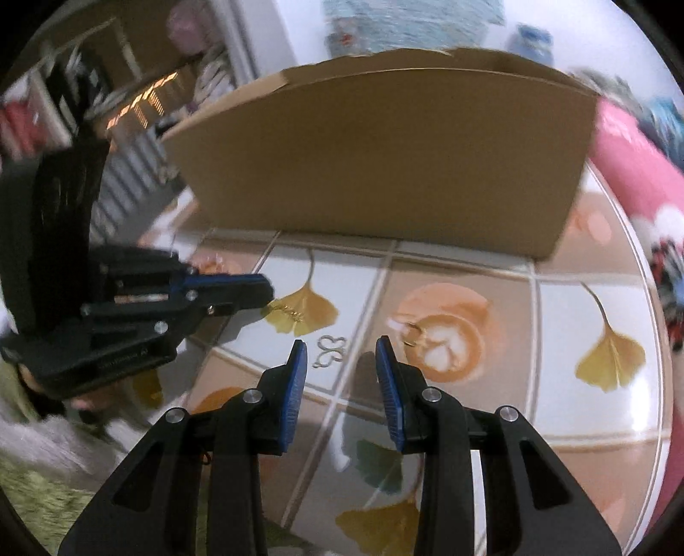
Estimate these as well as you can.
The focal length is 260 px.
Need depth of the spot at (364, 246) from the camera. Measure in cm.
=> 18.0cm
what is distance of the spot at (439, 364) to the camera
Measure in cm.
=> 12.1cm
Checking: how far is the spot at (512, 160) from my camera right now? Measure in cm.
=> 9.5cm
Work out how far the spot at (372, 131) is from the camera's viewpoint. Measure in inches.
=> 4.4in
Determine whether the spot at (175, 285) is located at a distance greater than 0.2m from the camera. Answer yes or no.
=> no
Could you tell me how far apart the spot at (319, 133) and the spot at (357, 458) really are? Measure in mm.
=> 163mm
